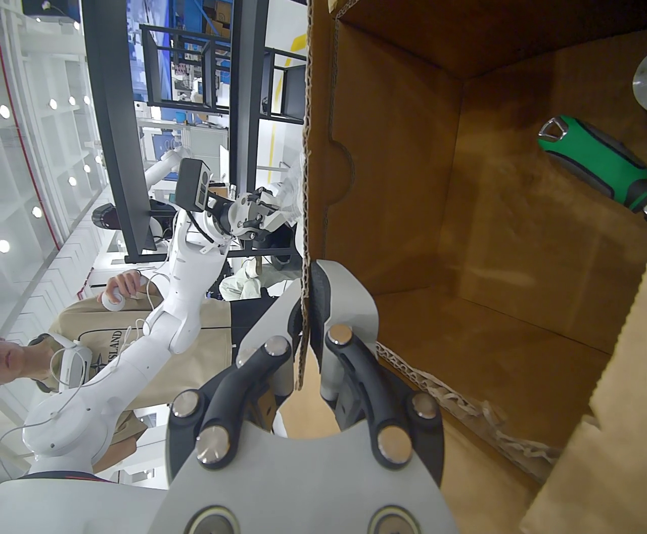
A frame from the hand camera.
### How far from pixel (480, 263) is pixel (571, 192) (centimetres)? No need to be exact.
9 cm

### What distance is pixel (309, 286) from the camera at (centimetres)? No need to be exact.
11 cm

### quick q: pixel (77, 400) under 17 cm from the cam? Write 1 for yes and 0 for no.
0

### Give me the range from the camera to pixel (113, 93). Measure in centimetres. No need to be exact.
53 cm

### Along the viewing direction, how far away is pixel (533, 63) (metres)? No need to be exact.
0.17 m

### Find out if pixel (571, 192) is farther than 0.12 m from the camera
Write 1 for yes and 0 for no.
1

